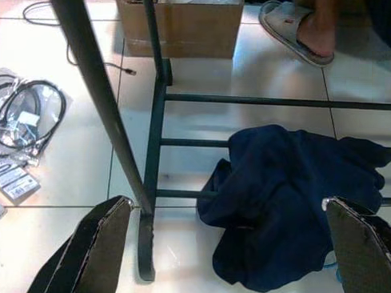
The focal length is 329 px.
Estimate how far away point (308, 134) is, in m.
0.69
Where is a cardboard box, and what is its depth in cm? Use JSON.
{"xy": [182, 18], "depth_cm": 78.9}
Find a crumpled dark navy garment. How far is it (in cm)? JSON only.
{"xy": [285, 199], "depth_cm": 64.6}
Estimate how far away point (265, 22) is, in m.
0.95
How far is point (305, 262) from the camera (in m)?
0.67
